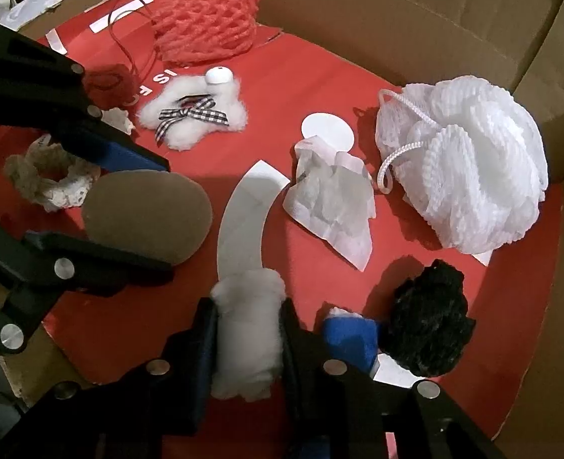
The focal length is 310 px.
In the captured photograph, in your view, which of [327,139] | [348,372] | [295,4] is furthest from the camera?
[295,4]

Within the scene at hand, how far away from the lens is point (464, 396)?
0.359 feet

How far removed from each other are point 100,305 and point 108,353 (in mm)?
23

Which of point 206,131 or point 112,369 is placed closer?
point 112,369

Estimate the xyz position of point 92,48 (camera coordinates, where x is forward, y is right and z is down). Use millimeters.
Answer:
(167, -134, -134)

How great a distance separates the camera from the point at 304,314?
0.419 feet

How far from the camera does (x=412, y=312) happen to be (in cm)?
10.7

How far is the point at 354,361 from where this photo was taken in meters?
0.109

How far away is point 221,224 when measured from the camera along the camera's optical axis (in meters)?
0.141

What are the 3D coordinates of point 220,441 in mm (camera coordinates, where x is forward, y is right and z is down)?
(101, -22, 84)

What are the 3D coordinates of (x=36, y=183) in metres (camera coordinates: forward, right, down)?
(0.120, -0.123, -0.024)

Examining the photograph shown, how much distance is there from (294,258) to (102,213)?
8.3 cm

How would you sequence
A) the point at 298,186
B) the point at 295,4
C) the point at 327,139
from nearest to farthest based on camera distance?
1. the point at 298,186
2. the point at 327,139
3. the point at 295,4

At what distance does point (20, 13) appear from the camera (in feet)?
0.835

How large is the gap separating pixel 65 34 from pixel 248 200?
195 mm

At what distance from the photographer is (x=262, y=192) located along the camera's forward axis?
149mm

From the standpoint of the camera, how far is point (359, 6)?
0.162 meters

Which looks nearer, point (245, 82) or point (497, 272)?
point (497, 272)

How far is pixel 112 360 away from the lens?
0.107 metres

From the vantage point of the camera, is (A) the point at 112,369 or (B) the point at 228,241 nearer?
(A) the point at 112,369

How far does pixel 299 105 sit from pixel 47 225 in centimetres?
16.0

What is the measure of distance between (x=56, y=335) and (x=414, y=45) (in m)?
0.255

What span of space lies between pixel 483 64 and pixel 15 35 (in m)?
0.246
